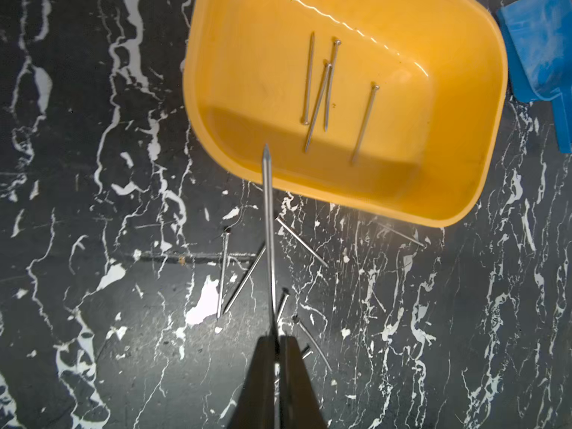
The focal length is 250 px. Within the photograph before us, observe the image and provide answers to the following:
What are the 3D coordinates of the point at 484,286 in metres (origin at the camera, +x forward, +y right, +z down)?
(0.335, 0.256, 0.087)

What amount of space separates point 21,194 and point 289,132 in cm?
19.5

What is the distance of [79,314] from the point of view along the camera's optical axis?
18.2 cm

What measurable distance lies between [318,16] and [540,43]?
30.8 centimetres

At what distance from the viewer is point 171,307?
20.4 centimetres

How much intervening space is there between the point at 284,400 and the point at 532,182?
1.444 ft

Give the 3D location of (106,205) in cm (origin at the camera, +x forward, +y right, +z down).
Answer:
(17.9, -13.2, -0.6)

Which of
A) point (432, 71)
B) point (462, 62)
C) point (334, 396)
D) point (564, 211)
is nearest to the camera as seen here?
point (462, 62)

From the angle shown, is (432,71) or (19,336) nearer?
(19,336)

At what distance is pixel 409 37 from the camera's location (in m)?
0.221

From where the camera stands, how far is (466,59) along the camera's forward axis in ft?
0.735

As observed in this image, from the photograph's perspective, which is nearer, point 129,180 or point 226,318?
point 129,180

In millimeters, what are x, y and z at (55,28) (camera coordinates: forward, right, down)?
(157, -152, -115)

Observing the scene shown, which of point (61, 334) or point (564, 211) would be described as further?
point (564, 211)

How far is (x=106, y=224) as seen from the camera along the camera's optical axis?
0.594 feet

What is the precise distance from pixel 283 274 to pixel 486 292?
0.935 ft

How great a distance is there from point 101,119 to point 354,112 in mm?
206

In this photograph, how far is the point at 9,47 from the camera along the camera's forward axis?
15.1 centimetres

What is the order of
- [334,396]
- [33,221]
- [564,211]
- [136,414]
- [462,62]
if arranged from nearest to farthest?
[33,221] < [136,414] < [462,62] < [334,396] < [564,211]

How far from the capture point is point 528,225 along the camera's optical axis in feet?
1.156

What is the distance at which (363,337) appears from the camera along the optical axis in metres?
0.276

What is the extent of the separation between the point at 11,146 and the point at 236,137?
0.147 metres

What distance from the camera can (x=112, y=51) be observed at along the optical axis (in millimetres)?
170
